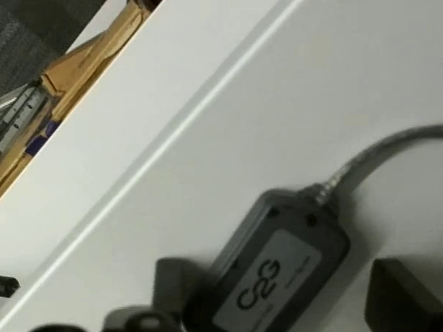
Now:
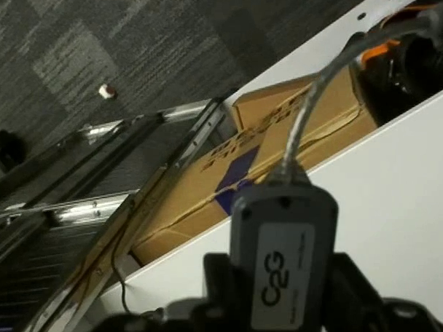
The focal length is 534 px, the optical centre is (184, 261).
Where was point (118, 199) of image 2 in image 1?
out of view
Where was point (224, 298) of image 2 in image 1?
on the gripper
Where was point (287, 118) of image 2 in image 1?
[88, 60]
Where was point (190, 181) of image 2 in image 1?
[10, 155]
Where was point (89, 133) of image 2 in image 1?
out of view
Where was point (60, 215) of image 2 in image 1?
out of view
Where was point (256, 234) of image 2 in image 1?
moved
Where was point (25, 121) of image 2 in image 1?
out of view
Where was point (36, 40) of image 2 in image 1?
out of view
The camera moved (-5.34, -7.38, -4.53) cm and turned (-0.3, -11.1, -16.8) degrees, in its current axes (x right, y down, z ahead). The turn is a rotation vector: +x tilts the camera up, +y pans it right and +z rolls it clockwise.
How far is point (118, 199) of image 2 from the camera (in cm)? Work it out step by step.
Same point in image 1: out of view, so can't triangulate
Depth ≈ 79.0 cm
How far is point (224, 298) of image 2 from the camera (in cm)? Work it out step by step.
Same point in image 1: it moves with the camera, so can't triangulate
Depth ≈ 13.7 cm
